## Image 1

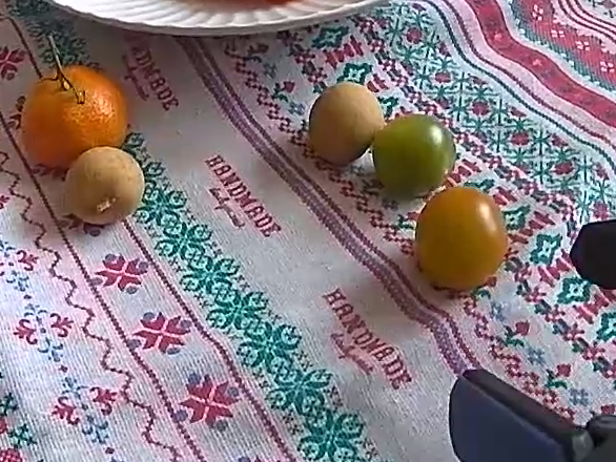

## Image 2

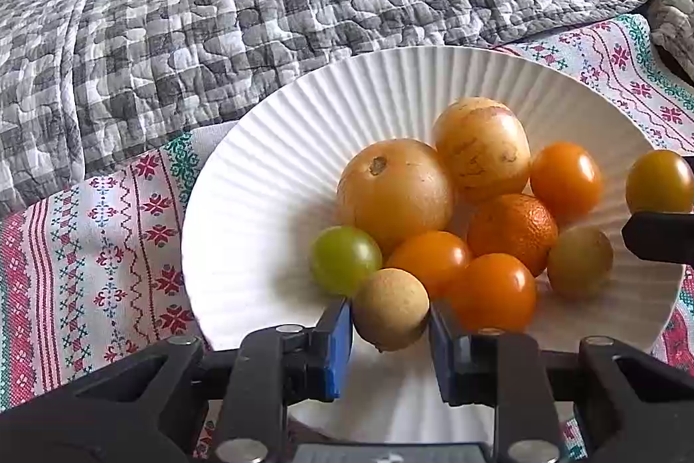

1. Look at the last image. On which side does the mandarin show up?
right
